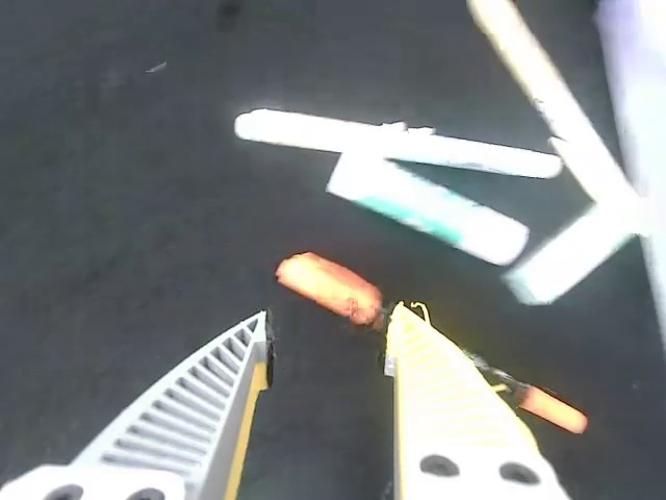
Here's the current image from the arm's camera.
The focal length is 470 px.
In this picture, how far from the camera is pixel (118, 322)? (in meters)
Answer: 0.197 meters.
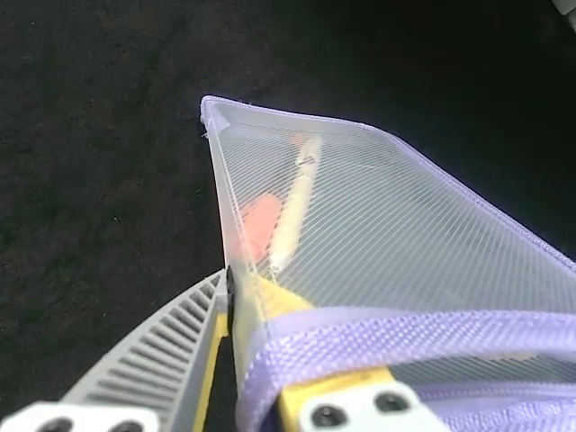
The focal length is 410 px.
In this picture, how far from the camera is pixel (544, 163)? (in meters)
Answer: 0.311 meters.
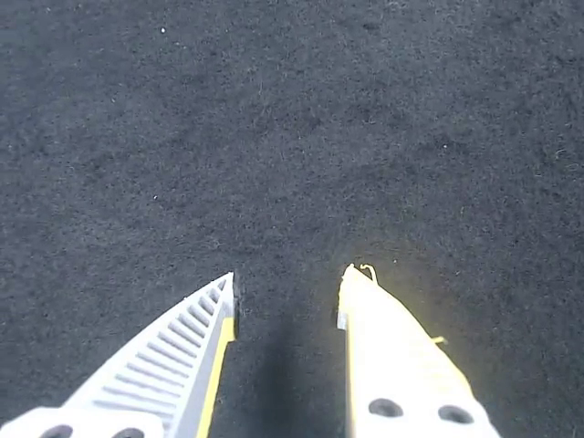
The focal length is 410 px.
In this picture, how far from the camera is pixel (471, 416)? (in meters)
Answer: 0.076 meters.
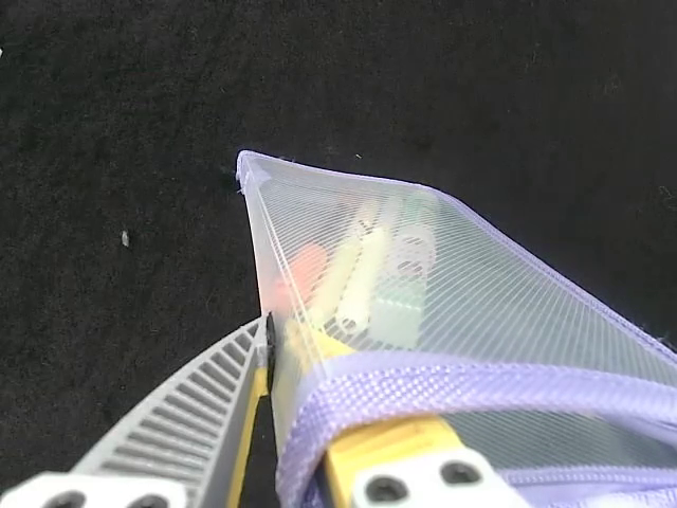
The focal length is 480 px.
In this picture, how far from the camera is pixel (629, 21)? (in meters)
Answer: 0.332 meters.
